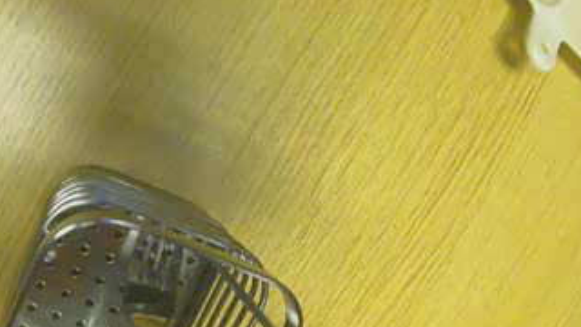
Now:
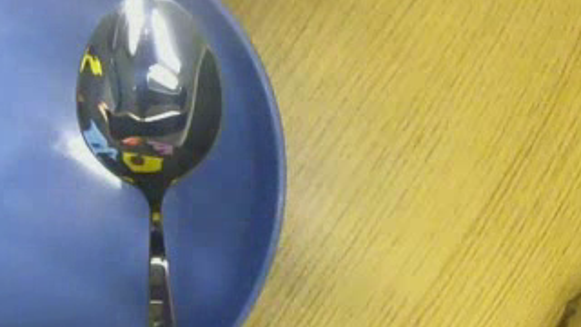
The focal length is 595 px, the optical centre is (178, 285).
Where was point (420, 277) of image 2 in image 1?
out of view
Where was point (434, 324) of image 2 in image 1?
out of view
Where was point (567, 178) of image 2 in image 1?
[24, 47]
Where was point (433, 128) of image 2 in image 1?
out of view
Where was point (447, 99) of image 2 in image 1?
out of view
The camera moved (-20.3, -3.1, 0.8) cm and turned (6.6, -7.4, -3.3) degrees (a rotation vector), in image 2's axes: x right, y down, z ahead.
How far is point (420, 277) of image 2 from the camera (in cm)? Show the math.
Match in image 1: out of view, so can't triangulate
Depth ≈ 23.3 cm
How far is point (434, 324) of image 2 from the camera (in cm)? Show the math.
Match in image 1: out of view, so can't triangulate
Depth ≈ 23.8 cm
